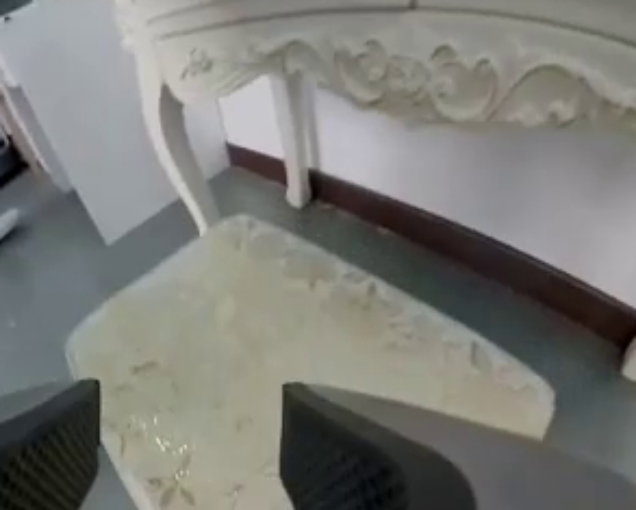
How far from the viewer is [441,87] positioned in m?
0.24

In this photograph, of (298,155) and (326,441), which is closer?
(326,441)

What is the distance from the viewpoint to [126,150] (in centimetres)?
89.0

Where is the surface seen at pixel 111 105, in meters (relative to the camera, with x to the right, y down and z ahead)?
(-0.587, -0.462, 0.783)

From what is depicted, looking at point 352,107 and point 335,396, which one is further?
point 352,107

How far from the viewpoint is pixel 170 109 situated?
0.52 meters

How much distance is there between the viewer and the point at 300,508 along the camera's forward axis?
0.304ft

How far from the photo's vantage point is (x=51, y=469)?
5.4 centimetres

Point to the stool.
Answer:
(333, 333)

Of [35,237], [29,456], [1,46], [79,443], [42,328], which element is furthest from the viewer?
[35,237]

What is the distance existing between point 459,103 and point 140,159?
1.00 meters

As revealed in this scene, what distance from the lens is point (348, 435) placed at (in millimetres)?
77

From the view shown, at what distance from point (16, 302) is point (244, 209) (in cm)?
87.1

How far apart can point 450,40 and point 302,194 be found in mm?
827

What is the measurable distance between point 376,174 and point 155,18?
0.67 m

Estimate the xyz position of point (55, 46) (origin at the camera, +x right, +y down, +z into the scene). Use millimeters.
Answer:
(-650, -575, 575)

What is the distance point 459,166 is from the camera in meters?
0.74

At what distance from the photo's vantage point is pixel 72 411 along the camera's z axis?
0.06m
